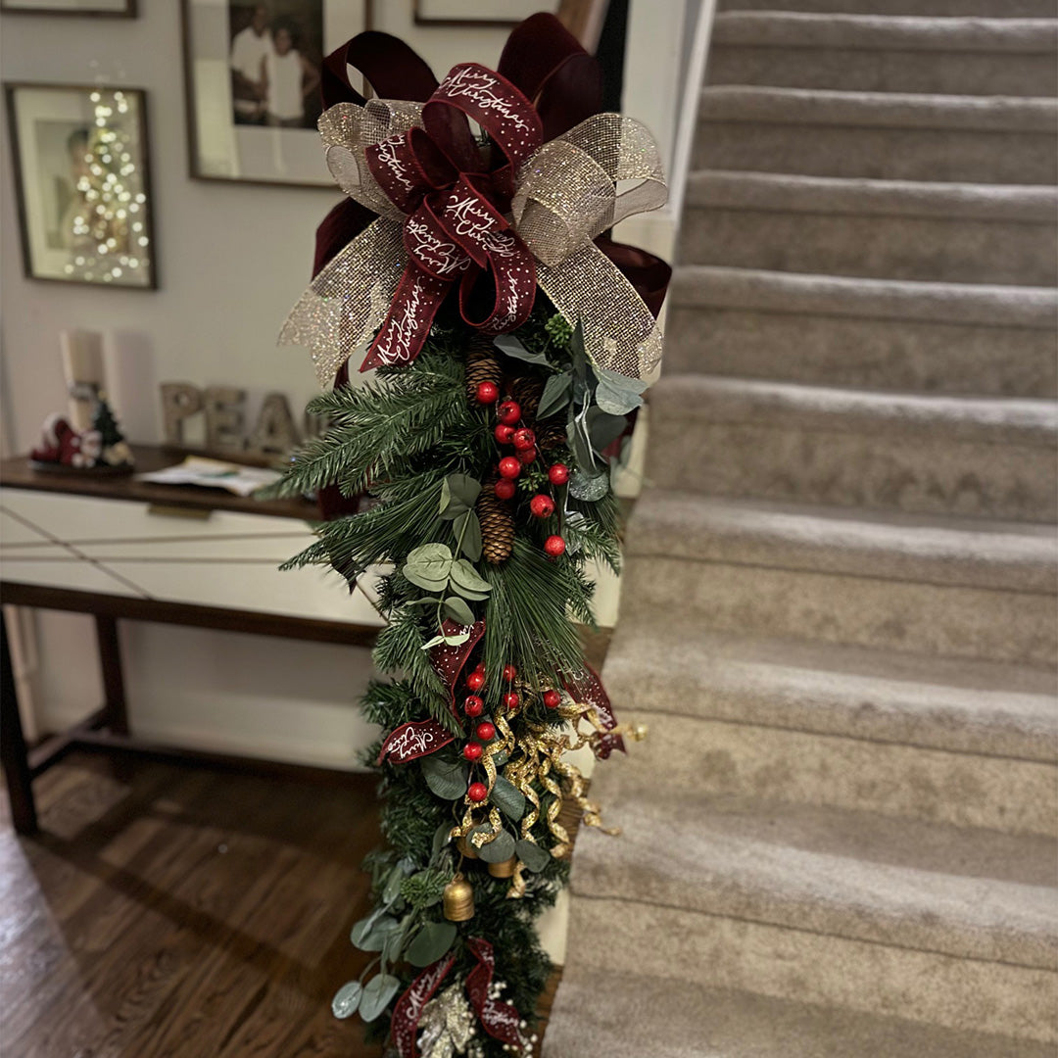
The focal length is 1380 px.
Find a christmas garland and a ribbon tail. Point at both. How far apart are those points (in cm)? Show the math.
Christmas garland: pixel (474, 497), depth ≈ 120.6 cm
Ribbon tail: pixel (347, 300), depth ≈ 121.5 cm
Difference in the image plane ≈ 20.7 cm
Depth difference = 121.5 - 120.6 = 0.9 cm
Distance = sqrt(difference in the image plane^2 + depth difference^2) = sqrt(20.7^2 + 0.9^2) = 20.7 cm
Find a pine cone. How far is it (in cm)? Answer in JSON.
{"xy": [495, 526], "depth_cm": 121.7}
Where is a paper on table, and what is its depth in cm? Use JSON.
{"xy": [214, 475], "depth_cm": 230.7}
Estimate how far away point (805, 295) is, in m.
2.186
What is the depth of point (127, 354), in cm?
259.2
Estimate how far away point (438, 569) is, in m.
1.188
